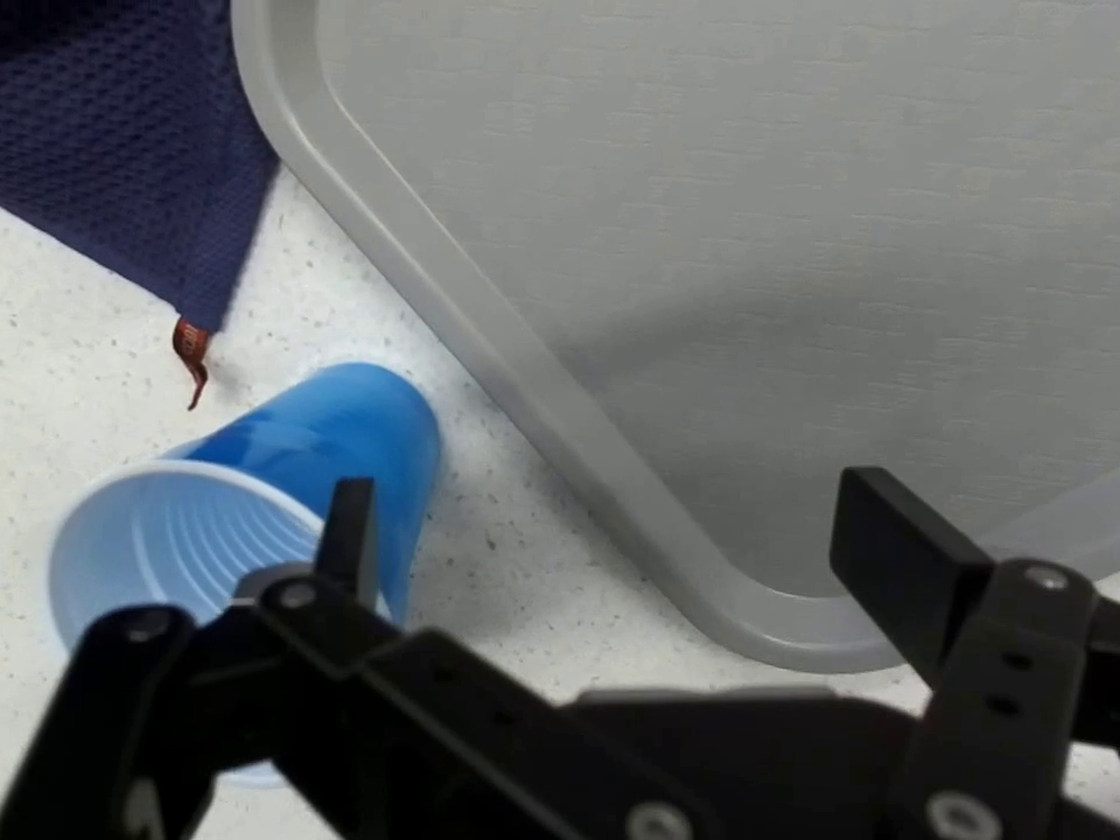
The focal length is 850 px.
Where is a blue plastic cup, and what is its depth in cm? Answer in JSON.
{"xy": [208, 515], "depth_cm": 25.7}
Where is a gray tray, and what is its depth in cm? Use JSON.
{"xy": [772, 229], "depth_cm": 24.7}
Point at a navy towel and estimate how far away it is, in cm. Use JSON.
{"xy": [68, 100], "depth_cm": 25.9}
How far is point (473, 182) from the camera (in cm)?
26.1
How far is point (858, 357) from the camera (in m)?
0.26
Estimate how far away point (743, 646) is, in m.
0.29
